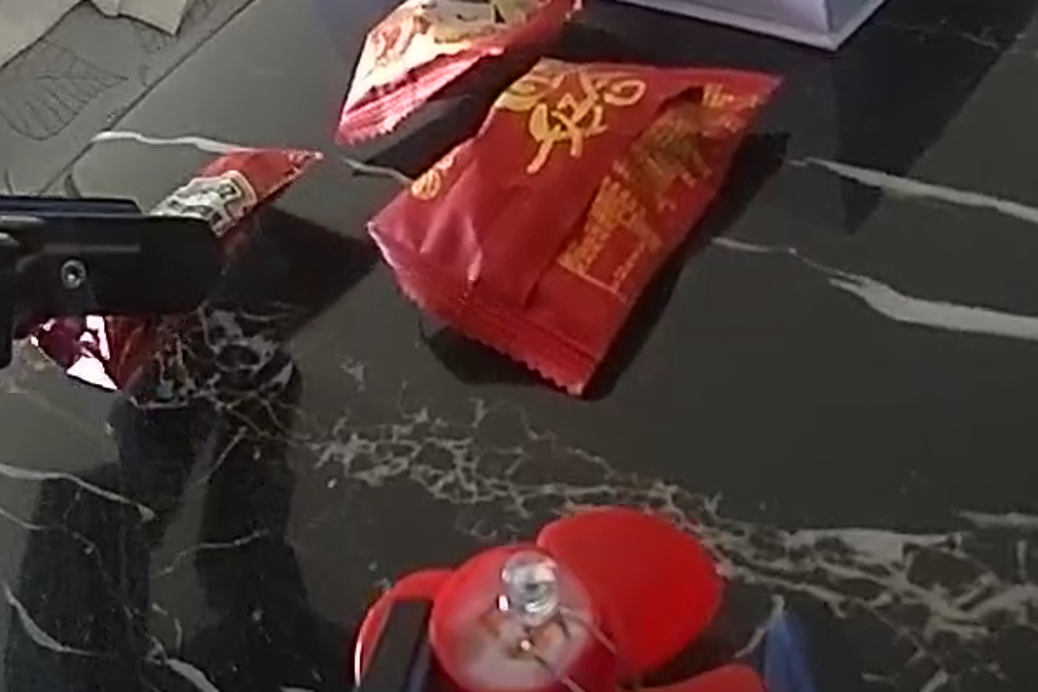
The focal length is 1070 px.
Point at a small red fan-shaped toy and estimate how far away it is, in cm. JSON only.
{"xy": [552, 635], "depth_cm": 10.4}
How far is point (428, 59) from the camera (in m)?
0.22
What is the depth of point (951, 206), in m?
0.19
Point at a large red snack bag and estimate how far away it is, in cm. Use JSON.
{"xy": [532, 235], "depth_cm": 18.4}
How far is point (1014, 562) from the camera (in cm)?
14.1
